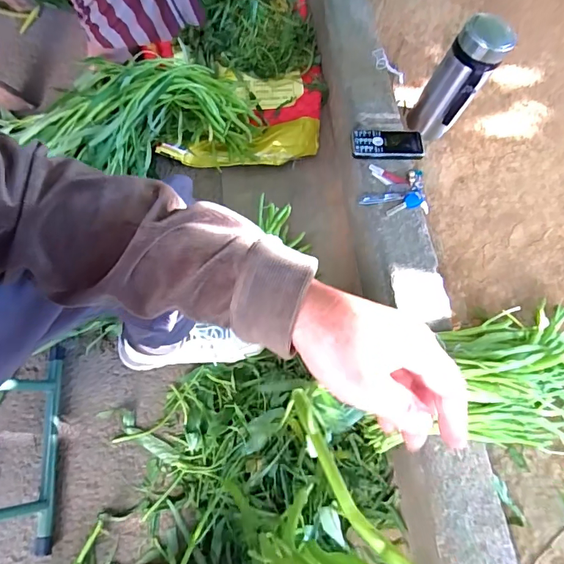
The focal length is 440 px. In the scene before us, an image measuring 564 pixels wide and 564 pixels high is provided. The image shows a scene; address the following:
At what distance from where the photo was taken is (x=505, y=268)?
82.2 cm

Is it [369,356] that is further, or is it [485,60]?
[485,60]

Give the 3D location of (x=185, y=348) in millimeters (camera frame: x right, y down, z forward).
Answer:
(-156, 104, 704)

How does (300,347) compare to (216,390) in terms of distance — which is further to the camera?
(216,390)

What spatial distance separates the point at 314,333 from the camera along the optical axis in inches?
9.90

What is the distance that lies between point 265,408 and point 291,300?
51.8cm

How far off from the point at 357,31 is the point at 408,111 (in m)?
0.210

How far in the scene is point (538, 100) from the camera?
97.1 cm

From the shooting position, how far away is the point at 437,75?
80.3cm

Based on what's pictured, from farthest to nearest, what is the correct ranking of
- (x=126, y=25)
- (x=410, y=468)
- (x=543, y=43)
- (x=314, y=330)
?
1. (x=543, y=43)
2. (x=126, y=25)
3. (x=410, y=468)
4. (x=314, y=330)

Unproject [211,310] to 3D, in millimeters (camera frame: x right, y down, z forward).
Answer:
(-45, 17, 273)

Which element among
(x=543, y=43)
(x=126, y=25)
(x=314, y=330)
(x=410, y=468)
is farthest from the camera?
(x=543, y=43)

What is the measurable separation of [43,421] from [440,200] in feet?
2.632

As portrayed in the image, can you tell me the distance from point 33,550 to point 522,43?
1409mm

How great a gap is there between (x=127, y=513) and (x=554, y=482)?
2.096 feet

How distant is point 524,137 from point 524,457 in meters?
0.619

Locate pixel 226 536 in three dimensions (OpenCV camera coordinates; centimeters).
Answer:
(-8.8, 38.3, 70.3)

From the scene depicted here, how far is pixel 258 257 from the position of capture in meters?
0.259

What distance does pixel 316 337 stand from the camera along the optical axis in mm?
252

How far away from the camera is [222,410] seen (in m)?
0.745

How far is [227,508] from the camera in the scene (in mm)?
703

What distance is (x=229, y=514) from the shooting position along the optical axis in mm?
702

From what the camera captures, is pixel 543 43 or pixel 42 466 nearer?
pixel 42 466
